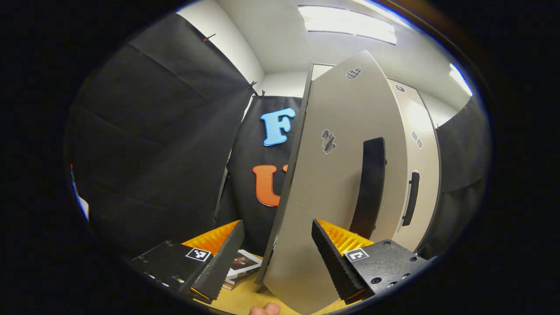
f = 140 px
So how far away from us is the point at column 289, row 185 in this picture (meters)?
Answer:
0.333 meters.
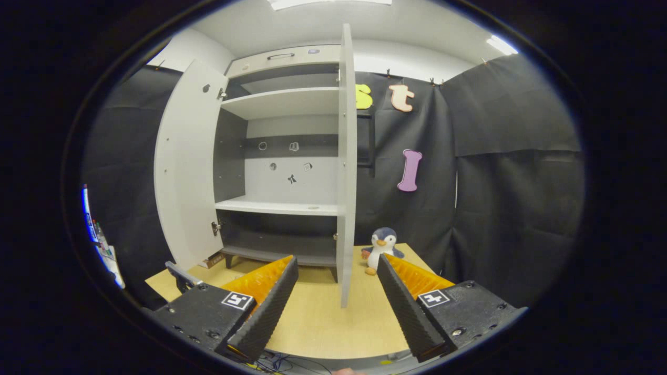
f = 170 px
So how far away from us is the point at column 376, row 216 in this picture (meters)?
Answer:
1.060 meters.
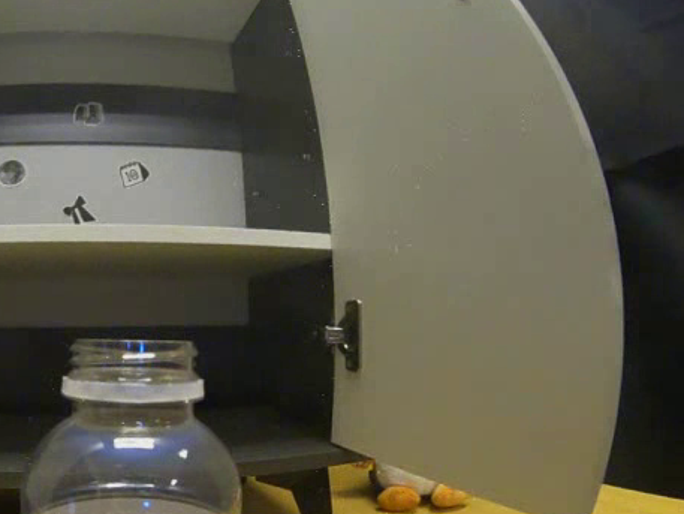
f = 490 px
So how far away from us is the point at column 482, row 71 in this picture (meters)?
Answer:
0.283 meters.
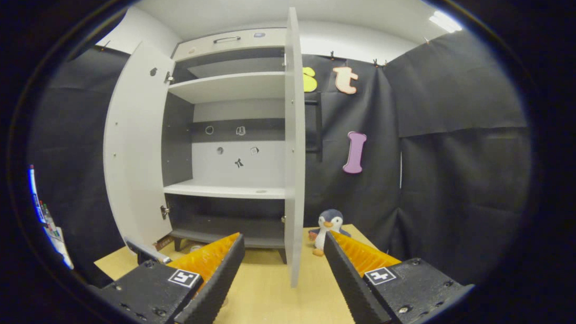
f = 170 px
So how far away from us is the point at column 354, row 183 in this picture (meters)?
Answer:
1.055 meters.
